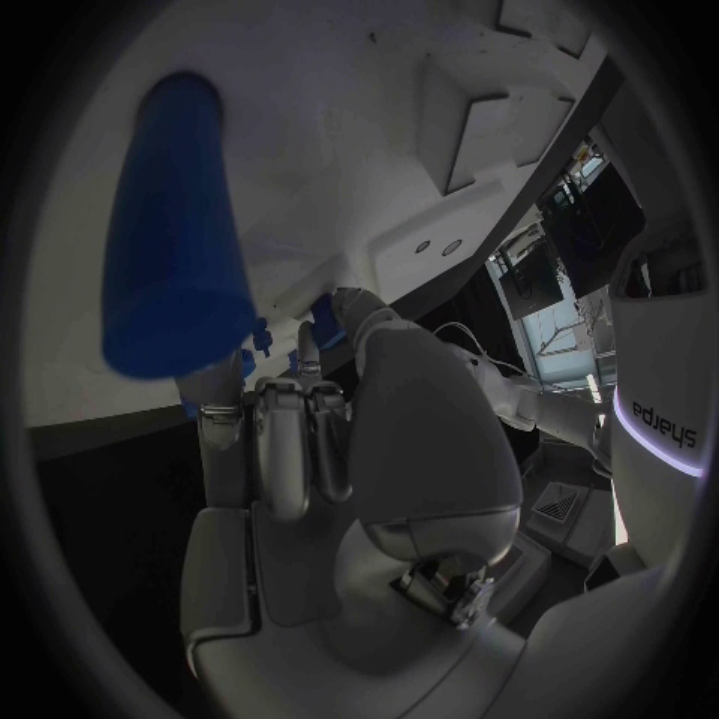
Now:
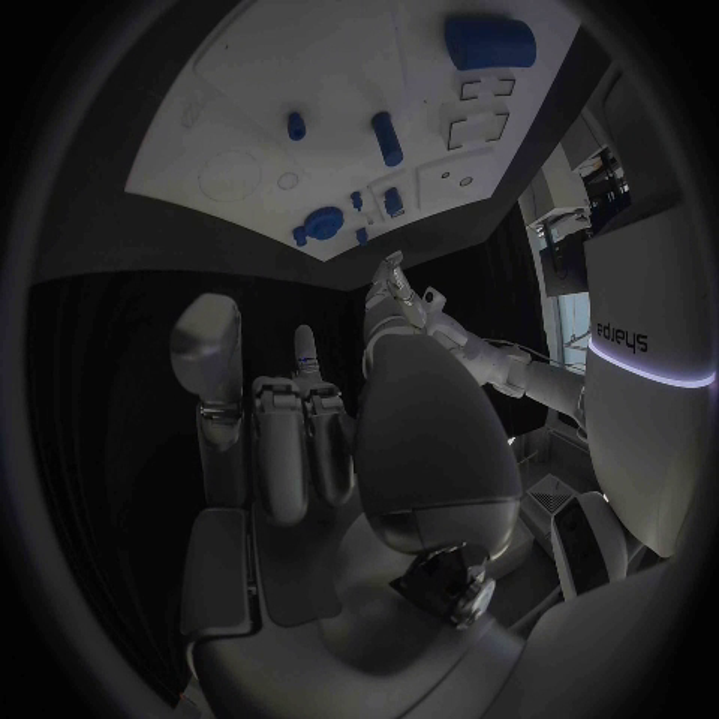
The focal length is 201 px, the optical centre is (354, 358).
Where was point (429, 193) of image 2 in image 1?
[392, 281]
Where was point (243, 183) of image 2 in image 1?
out of view
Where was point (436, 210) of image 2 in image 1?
[402, 294]
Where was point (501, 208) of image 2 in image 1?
[478, 262]
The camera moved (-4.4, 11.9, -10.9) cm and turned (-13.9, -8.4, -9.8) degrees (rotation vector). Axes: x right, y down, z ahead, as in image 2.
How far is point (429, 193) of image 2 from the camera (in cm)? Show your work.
Same point in image 1: (392, 281)
Lens distortion: too large to triangulate
Estimated depth ≈ 26.6 cm
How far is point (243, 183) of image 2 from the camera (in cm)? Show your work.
Same point in image 1: out of view, so can't triangulate
Estimated depth ≈ 15.8 cm
